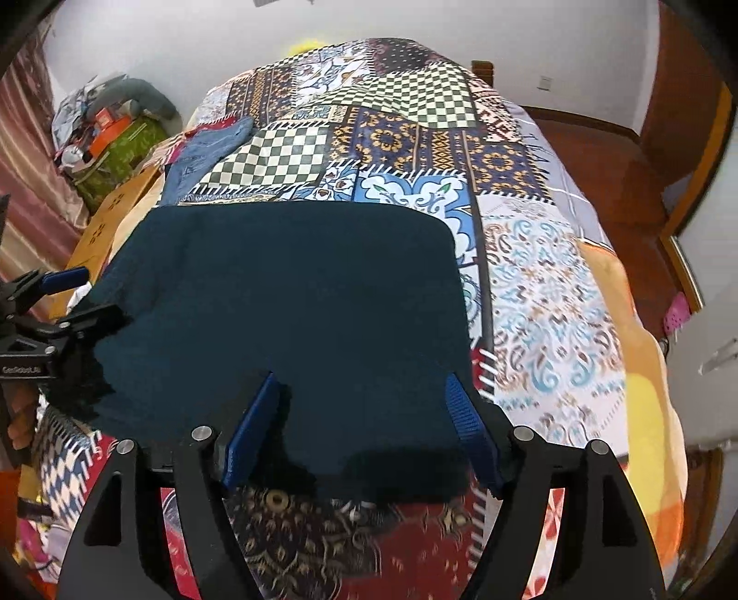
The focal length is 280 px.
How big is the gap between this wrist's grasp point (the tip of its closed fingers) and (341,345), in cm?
2.5

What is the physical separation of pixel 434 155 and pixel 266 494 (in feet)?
1.249

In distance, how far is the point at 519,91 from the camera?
1086 millimetres

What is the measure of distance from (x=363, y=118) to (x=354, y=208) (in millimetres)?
217

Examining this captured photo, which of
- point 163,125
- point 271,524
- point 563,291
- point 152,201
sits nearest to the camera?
point 271,524

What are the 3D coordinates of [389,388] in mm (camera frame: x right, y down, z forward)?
(14, 40, 133)

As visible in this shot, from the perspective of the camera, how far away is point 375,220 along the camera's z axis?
0.195 metres

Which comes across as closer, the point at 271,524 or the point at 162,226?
the point at 271,524

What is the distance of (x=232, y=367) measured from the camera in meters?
0.136

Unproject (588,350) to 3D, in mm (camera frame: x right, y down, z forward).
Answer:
(158, 30, 148)

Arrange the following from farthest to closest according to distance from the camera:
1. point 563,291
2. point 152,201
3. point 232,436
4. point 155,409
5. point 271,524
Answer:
point 152,201
point 563,291
point 155,409
point 271,524
point 232,436

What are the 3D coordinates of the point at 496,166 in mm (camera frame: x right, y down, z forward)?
(175, -179, 305)

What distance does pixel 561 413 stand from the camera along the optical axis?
13.9cm

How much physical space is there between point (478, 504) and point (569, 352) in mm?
118

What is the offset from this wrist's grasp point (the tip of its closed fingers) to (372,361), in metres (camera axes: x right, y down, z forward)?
(0.005, -0.009, 0.011)

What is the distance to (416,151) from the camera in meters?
0.328

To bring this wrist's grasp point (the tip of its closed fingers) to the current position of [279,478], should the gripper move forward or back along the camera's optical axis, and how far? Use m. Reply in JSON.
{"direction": "back", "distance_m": 0.021}

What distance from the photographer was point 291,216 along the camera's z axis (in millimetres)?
197

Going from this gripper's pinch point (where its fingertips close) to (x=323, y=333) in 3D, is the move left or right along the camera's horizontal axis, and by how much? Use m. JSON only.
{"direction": "left", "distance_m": 0.021}

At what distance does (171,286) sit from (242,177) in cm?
20.9

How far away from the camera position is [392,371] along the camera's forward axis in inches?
5.43

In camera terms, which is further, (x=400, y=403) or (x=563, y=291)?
(x=563, y=291)

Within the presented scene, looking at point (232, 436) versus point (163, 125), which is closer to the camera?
point (232, 436)

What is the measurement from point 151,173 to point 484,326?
37.33 inches

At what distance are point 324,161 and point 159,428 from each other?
318 mm

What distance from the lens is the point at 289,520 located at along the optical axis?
0.324 feet

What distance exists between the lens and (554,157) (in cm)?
30.5
